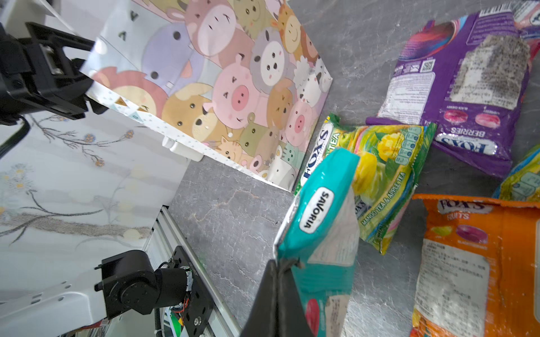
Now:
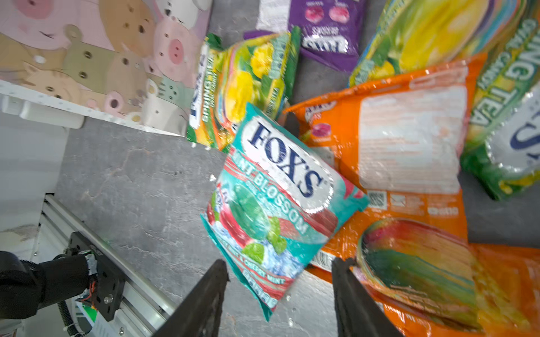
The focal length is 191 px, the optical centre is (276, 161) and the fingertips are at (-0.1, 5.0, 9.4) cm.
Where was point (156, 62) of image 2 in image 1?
[286, 132]
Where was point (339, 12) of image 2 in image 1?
[487, 118]
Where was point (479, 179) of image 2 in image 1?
out of view
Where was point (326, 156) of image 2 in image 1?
[476, 264]
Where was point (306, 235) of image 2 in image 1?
out of view
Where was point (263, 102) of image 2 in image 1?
[385, 183]
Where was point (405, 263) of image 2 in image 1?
out of view
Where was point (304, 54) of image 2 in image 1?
[436, 147]
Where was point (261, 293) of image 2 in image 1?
out of view
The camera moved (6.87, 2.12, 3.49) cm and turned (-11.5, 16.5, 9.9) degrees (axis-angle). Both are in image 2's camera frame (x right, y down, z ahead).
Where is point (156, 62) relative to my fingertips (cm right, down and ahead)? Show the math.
Match in image 1: (286, 132)
Lens distortion: small
Corrected for the turn = (286, 132) rotated by (11.5, -16.5, -9.9) degrees = (220, 93)
Parallax in x = 220 − 156 = 64 px
Pixels from centre = 220 − 276 = -56 px
Depth = (focal length × move right − pixels from centre × move ahead) ÷ parallax = (191 × 6.87 − (-56) × 3.49) ÷ 64 = (1312.17 − (-195.44)) ÷ 64 = 1507.61 ÷ 64 = 23.6 cm
Right of the camera ≈ -14.9 cm
Down from the camera ≈ -11.5 cm
From the fingertips = (right, down, depth) − fingertips = (-14.9, -11.5, 23.6) − (-0.1, 5.0, 9.4) = (-14.8, -16.5, 14.2) cm
Between the fingers? no
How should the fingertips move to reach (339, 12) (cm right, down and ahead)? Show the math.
Match in image 1: (487, 118)
Lens distortion: small
Corrected for the turn = (487, 118) rotated by (11.5, -16.5, -9.9) degrees = (391, 63)
Parallax in x = 391 − 339 = 52 px
Pixels from centre = 391 − 276 = 115 px
Depth = (focal length × move right − pixels from centre × move ahead) ÷ parallax = (191 × 6.87 − 115 × 3.49) ÷ 52 = (1312.17 − 401.35) ÷ 52 = 910.82 ÷ 52 = 17.5 cm
Right of the camera ≈ 5.6 cm
Down from the camera ≈ -12.8 cm
From the fingertips = (right, down, depth) − fingertips = (5.6, -12.8, 17.5) − (-0.1, 5.0, 9.4) = (5.7, -17.8, 8.1) cm
Between the fingers? no
